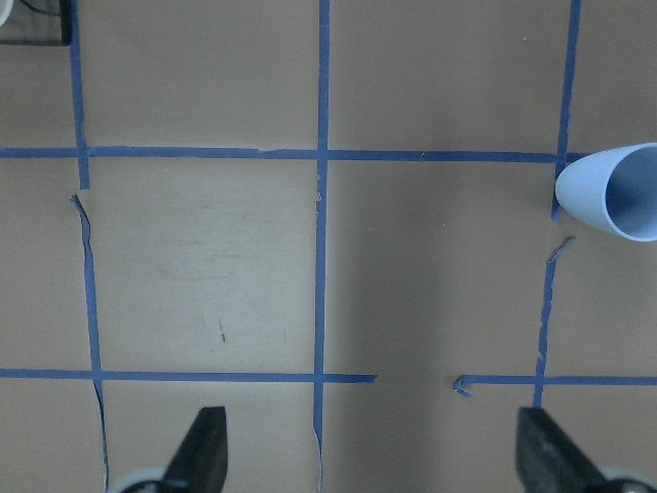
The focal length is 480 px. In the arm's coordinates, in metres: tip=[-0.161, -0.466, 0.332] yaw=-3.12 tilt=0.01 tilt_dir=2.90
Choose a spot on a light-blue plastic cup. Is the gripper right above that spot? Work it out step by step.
Light-blue plastic cup: pixel (619, 187)
Where the gripper would land: (341, 265)
Error right in the picture ~ 0.275 m
Error up in the picture ~ 0.075 m
Picture right, in the arm's axes = (cos(yaw), sin(yaw)) = (cos(-3.12), sin(-3.12)) = (-1.000, -0.022)
Picture up, in the arm's axes = (-sin(yaw), cos(yaw)) = (0.022, -1.000)
Move = error right * picture right + error up * picture up = 0.275 * (-1.000, -0.022) + 0.075 * (0.022, -1.000) = (-0.273, -0.081) m
Target = tip + move = (-0.161, -0.466) + (-0.273, -0.081) = (-0.434, -0.547) m
Length of the move = sqrt((-0.273)**2 + (-0.081)**2) = 0.285 m
Lined up (within 0.02 m)? 0.285 >= 0.02, so no
